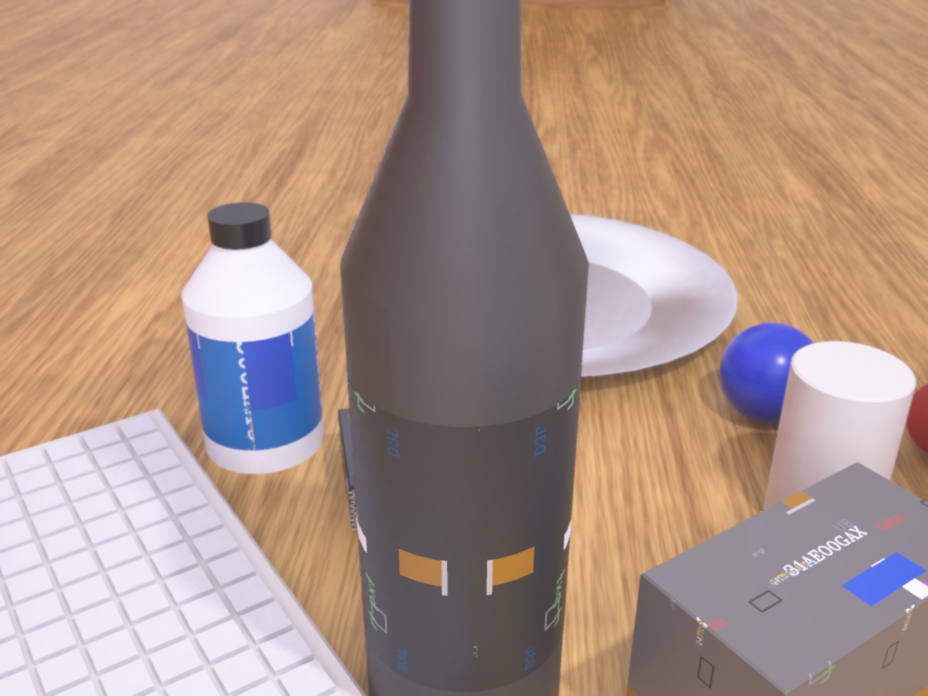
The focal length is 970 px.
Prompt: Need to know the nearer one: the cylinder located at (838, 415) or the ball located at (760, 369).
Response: The cylinder.

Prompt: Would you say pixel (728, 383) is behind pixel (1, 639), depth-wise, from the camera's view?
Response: Yes.

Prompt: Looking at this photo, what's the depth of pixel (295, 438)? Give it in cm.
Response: ~51.0 centimeters.

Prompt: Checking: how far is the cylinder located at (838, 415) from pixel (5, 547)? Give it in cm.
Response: ~37.4 centimeters.

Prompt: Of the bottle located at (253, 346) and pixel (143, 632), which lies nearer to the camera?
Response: Pixel (143, 632).

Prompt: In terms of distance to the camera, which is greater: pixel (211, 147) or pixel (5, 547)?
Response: Pixel (211, 147).

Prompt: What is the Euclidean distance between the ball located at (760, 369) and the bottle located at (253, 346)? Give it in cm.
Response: ~26.8 centimeters.

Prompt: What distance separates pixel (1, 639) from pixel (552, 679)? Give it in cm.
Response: ~22.0 centimeters.

